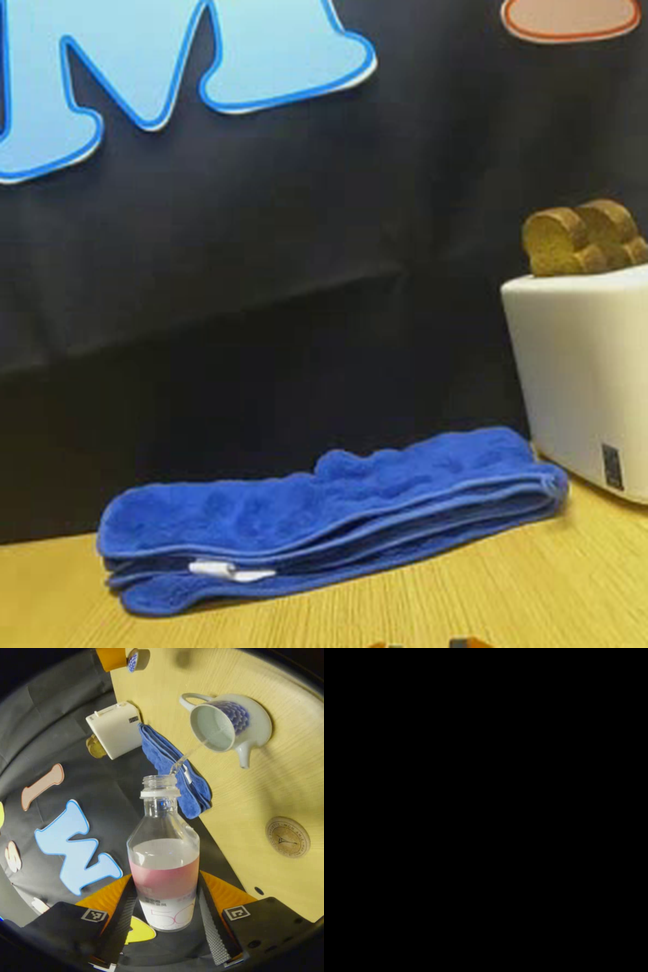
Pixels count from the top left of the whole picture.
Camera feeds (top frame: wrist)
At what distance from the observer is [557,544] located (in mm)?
392

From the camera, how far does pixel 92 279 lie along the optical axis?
638 millimetres

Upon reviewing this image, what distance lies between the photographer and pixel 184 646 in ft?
1.193

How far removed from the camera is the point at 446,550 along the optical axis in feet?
1.431

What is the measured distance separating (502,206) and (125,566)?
48.8cm

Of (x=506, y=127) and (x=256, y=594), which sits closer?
(x=256, y=594)

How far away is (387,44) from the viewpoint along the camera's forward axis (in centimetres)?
62.7

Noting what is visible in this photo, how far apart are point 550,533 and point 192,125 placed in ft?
1.653

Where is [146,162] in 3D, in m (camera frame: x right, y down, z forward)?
(-0.170, -0.172, 0.633)

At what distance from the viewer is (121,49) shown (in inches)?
24.77

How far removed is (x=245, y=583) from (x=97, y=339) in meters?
0.321

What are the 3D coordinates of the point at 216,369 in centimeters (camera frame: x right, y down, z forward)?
(-10.0, 4.8, 64.5)

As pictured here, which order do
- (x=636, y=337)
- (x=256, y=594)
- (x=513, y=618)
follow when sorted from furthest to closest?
(x=256, y=594) → (x=636, y=337) → (x=513, y=618)

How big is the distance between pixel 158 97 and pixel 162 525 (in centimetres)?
43.7

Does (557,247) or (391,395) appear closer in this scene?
(557,247)

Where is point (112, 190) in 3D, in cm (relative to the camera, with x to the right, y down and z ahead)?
(-20.3, -14.3, 63.4)

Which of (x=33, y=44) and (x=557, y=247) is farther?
(x=33, y=44)

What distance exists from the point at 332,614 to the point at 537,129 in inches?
20.91

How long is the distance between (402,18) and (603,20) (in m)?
0.220

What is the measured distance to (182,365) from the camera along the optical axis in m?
0.644

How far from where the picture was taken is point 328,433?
0.652 m

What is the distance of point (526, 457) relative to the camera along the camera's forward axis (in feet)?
1.713

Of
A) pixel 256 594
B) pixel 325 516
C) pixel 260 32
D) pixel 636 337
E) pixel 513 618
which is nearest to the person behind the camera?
pixel 513 618
